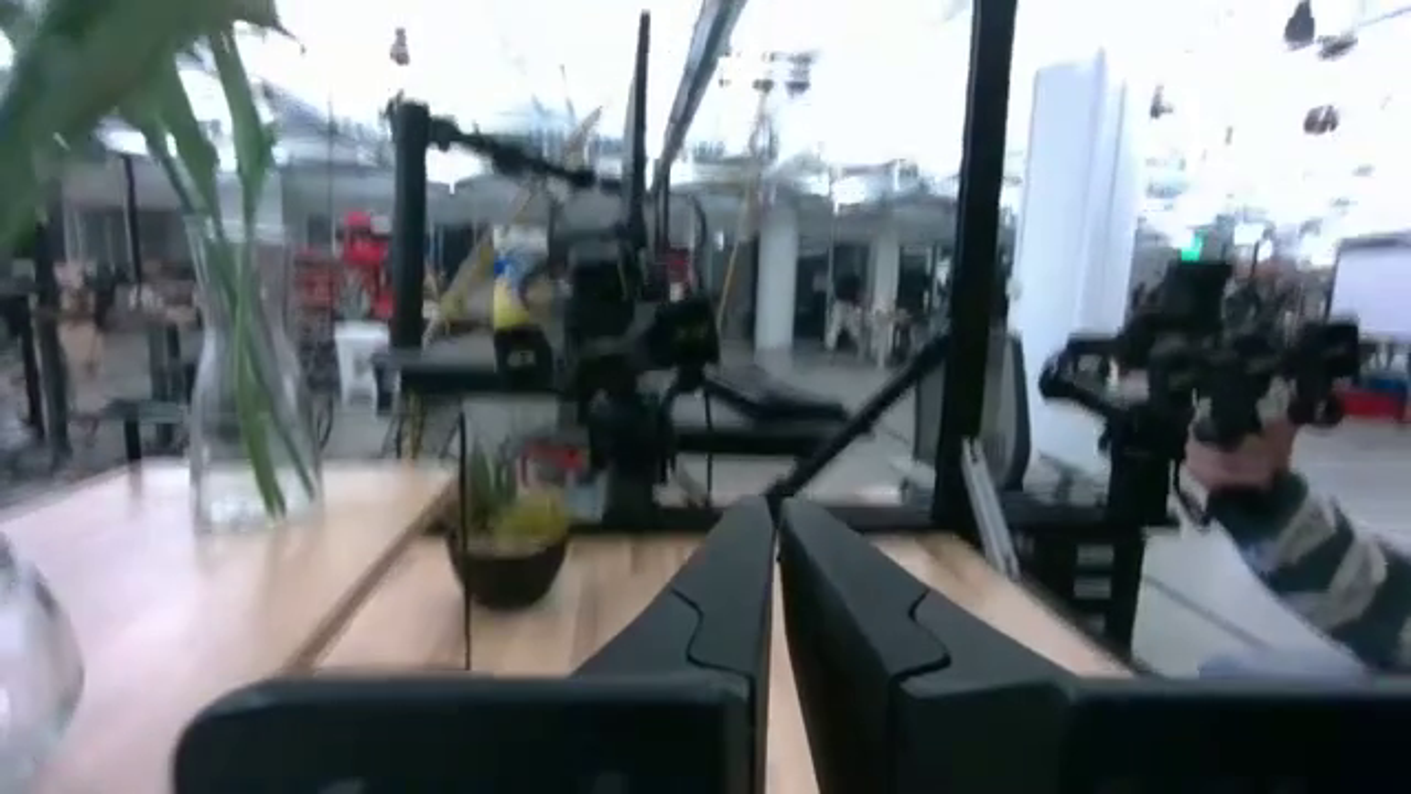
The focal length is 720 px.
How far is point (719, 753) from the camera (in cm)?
3.5
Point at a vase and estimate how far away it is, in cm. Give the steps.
Pixel: (256, 473)
Endpoints: (253, 236), (256, 527)
Size in pixels = √((256 - 253)² + (527 - 236)²) = 291 px
Real size ≈ 14.7 cm
Depth = focal length × real size / size in pixels = 720 × 14.7 / 291 = 36.4 cm
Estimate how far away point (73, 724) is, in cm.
19.9
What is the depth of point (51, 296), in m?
3.39
